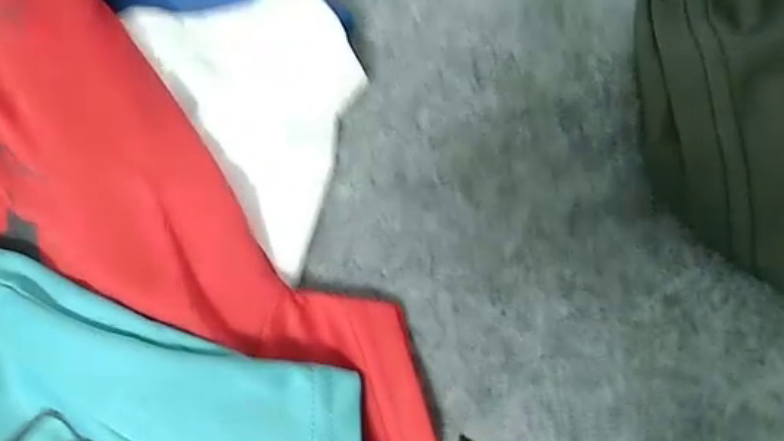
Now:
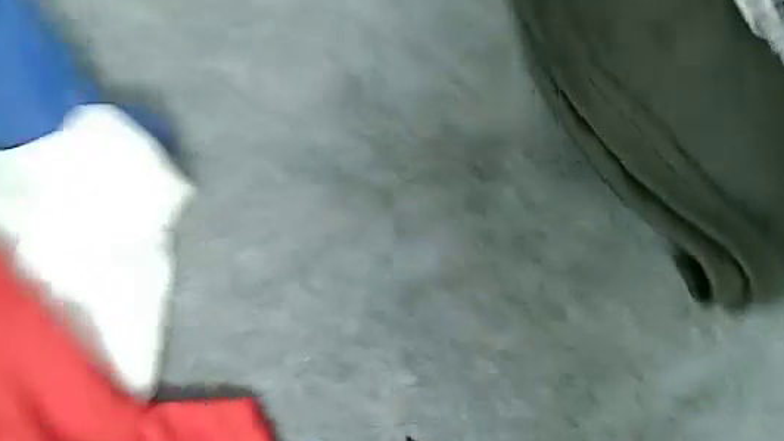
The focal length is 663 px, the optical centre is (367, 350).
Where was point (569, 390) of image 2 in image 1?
[739, 347]
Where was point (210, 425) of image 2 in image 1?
[351, 321]
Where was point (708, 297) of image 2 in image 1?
out of view
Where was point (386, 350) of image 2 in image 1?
[545, 275]
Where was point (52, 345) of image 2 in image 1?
[215, 208]
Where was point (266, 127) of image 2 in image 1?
[458, 25]
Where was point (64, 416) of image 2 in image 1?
[213, 283]
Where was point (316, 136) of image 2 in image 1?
[510, 40]
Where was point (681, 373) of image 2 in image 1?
out of view
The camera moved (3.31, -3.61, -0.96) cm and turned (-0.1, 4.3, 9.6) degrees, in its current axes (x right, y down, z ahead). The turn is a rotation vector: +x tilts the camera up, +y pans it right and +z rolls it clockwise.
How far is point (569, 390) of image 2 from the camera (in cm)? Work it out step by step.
In image 1: (739, 347)
Lens distortion: small
Without the rotation = (739, 347) rotated by (0.1, -4.3, -9.6) degrees = (671, 290)
Disparity in x = 671 - 569 = 102 px
Pixels from centre = 671 - 367 = 304 px
Depth = (focal length * move right - pixels from centre * move ahead) / disparity = (663 * 3.31 - 304 * (-0.96)) / 102 = (2194.53 - (-291.84)) / 102 = 2486.37 / 102 = 24.4 cm
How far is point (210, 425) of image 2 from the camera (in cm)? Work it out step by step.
In image 1: (351, 321)
Lens distortion: small
Without the rotation = (351, 321) rotated by (0.1, -4.3, -9.6) degrees = (297, 327)
Disparity in y = 327 - 425 = -98 px
Pixels from centre = 327 - 350 = -23 px
Depth = (focal length * move down - pixels from centre * move ahead) / disparity = (663 * (-3.61) - (-23) * (-0.96)) / (-98) = (-2393.43 - 22.08) / (-98) = -2415.51 / (-98) = 24.6 cm
